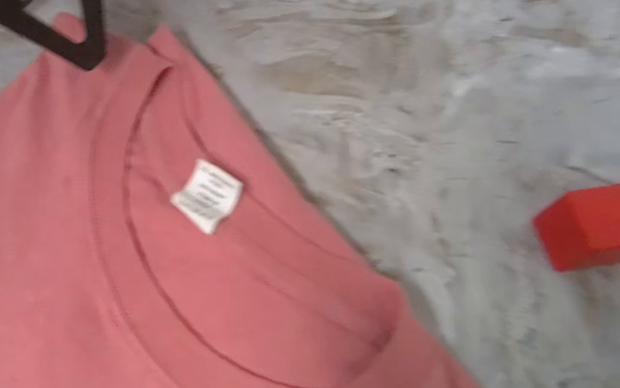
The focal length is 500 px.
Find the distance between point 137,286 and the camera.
The distance from the camera to point 137,286 is 9.0 inches.
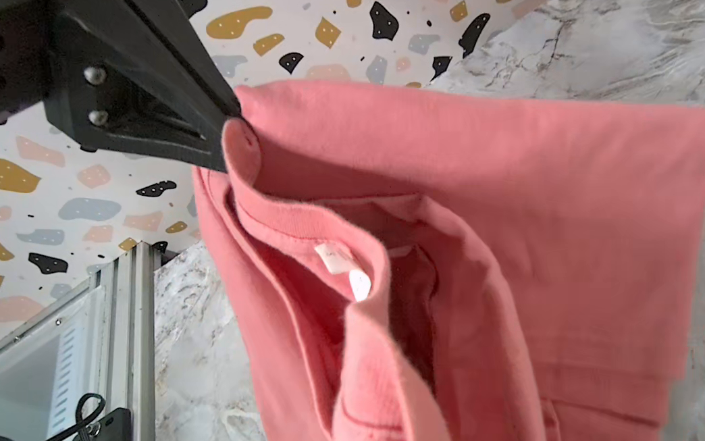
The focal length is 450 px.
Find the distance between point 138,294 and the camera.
The distance from the camera to point 138,294 is 23.5 inches.
